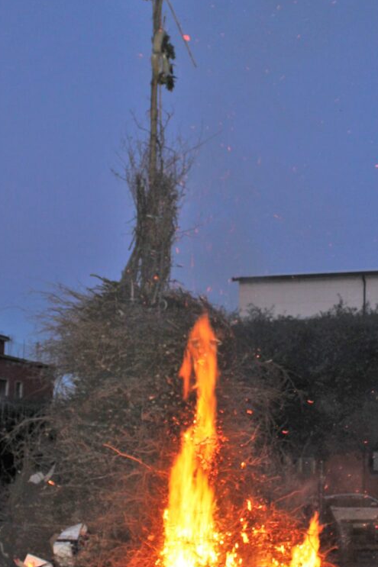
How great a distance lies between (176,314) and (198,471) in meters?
1.62

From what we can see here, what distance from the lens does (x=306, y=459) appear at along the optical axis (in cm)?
1811

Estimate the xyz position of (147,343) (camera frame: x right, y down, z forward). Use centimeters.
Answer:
(-42, 60, 869)

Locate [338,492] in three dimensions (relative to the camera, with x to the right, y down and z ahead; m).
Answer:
(4.77, 6.66, 27.32)

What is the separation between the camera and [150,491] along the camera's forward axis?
8.32m

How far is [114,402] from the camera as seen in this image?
868cm

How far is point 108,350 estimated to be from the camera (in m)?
8.91

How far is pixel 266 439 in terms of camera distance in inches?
355

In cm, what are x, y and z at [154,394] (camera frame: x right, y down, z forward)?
(-34, 110, 852)

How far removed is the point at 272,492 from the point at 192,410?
1.23m

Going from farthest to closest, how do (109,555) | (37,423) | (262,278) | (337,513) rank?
(262,278), (337,513), (37,423), (109,555)

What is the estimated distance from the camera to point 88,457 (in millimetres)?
8562

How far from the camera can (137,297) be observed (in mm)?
9360

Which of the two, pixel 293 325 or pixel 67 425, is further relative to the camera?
pixel 293 325

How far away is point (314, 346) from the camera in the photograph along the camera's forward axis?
53.8ft

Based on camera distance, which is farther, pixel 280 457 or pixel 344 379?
pixel 344 379

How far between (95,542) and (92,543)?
0.04 m

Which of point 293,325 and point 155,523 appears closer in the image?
point 155,523

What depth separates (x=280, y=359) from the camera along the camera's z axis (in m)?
16.0

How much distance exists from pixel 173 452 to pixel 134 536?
86cm

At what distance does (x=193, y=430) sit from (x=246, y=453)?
0.60 m

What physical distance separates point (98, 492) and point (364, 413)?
29.2 feet

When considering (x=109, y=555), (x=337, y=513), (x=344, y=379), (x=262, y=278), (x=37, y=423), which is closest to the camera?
(x=109, y=555)
